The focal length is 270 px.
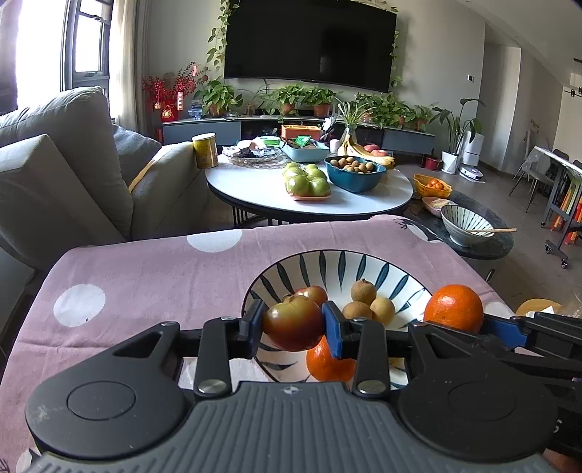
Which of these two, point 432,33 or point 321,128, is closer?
point 321,128

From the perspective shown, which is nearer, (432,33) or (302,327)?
(302,327)

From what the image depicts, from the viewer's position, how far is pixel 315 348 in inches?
7.01

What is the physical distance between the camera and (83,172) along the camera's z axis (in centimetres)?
40.6

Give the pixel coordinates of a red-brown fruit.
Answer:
[291,318]

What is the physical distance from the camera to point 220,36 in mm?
1760

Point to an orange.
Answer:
(329, 362)

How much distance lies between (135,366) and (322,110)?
2.474m

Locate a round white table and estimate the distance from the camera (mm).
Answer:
[255,189], 768 mm

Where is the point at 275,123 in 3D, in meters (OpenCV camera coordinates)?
(-0.125, -1.004, 2.124)

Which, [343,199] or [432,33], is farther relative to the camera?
[432,33]

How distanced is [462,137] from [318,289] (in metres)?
3.224

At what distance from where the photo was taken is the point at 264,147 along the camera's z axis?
1.085 meters

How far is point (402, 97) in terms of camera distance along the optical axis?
7.792 feet

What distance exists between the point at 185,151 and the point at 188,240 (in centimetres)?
62.8

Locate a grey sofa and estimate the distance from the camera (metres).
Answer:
[66,164], 0.349 metres

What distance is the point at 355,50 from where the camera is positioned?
6.589 feet

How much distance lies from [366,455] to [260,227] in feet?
1.065

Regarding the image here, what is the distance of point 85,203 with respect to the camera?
42.9 cm

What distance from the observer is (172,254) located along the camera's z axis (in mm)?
306

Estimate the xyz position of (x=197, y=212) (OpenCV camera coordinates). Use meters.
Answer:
(-0.358, -0.119, 1.002)
